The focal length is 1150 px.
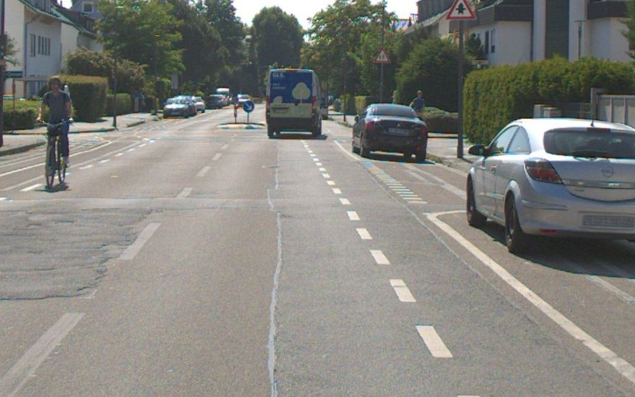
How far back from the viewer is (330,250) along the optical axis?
11629 mm

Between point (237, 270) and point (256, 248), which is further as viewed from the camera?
point (256, 248)

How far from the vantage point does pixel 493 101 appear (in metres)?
37.2

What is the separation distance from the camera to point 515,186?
1266 centimetres

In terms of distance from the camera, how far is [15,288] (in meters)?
9.05

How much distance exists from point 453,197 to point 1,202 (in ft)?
22.6

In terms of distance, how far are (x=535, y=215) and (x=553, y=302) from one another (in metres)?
2.85

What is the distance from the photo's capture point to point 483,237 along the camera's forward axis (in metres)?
13.2

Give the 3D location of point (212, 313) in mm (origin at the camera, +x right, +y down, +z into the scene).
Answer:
(-738, 761, 8140)

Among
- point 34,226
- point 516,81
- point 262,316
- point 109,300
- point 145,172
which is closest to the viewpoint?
point 262,316

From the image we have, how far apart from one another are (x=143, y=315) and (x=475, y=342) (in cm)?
230

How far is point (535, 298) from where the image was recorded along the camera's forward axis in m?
9.21

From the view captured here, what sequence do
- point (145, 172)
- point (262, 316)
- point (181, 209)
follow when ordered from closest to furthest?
1. point (262, 316)
2. point (181, 209)
3. point (145, 172)

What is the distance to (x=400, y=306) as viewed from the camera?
28.5 feet

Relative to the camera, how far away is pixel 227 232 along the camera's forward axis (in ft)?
42.7

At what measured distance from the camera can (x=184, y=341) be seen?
23.9 feet

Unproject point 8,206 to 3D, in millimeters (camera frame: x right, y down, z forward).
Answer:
(-4322, 109, 16147)

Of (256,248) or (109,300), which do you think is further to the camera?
(256,248)

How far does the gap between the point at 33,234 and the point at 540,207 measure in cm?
548

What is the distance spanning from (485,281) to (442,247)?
207 cm

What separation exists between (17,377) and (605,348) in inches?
143

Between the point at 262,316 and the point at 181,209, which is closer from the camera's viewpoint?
the point at 262,316

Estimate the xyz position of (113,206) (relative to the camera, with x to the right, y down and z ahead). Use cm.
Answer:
(-285, 10, 1608)
